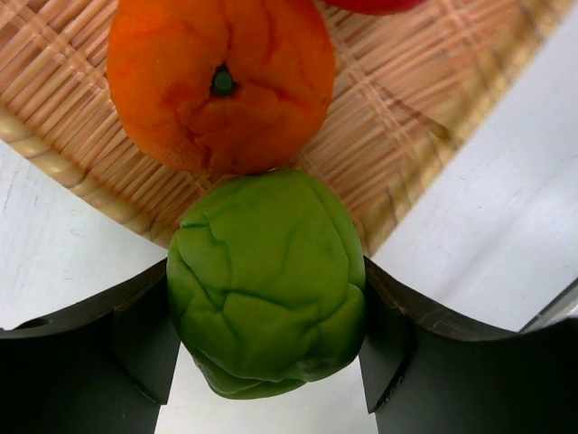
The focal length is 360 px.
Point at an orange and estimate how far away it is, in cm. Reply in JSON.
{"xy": [221, 81], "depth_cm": 8.3}
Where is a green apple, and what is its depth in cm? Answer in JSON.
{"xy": [266, 280], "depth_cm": 9.6}
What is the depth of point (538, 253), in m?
0.254
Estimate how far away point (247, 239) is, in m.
0.098
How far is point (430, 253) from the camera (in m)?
0.225
